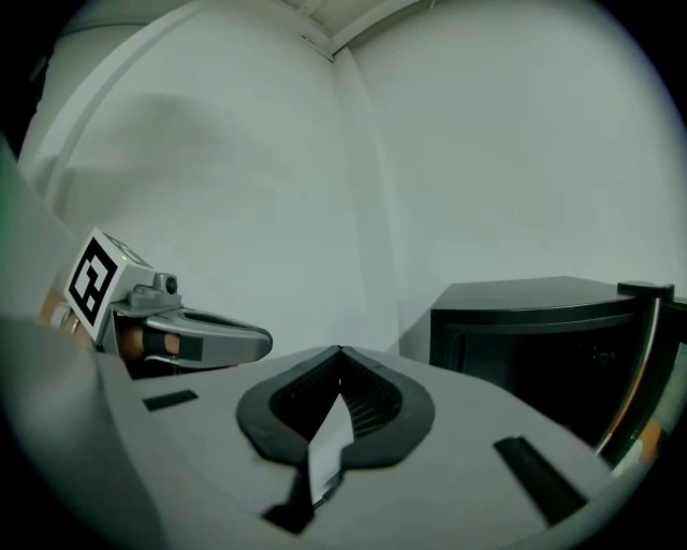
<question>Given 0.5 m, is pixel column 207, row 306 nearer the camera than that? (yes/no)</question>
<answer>yes</answer>
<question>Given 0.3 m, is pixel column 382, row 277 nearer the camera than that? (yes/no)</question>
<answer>no</answer>
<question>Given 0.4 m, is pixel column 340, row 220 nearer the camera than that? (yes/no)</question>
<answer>no</answer>
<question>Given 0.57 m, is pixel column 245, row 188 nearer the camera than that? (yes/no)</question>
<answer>yes</answer>
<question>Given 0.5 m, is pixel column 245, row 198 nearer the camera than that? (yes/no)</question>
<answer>yes</answer>
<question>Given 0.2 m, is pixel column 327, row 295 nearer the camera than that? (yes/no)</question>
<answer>no</answer>
